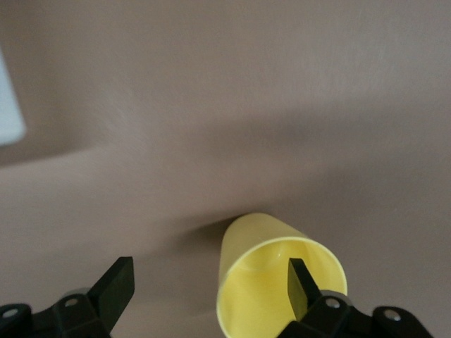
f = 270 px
how far do I still have to push forward to be even with the yellow cup near [271, 272]
Answer in centimeters. No need to be exact. Answer: around 5 cm
Should the end effector go left or right so it's aligned with the yellow cup near [271, 272]? Answer: right
